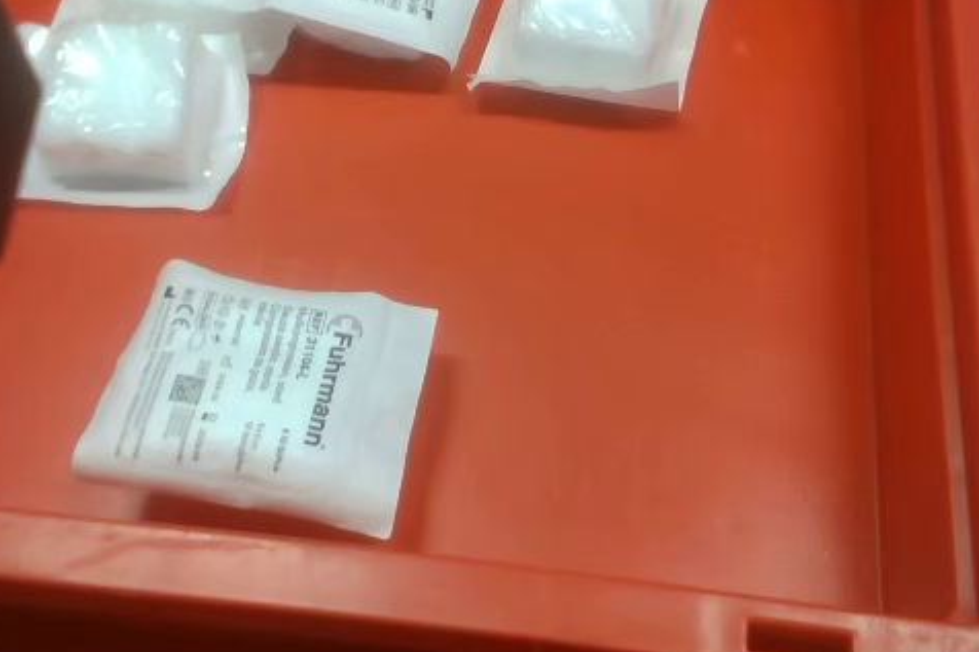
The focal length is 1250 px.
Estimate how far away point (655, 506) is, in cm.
35.6
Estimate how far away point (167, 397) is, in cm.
34.4
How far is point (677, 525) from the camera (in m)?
0.35
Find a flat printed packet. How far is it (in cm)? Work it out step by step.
Location: (266, 395)
Endpoints: (119, 360), (413, 423)
Apparent span = √((413 - 119)² + (423 - 360)²) = 301 px
Real span ≈ 8.4 cm
Depth = focal length · real span / apparent span = 1250 · 8.4 / 301 = 34.9 cm
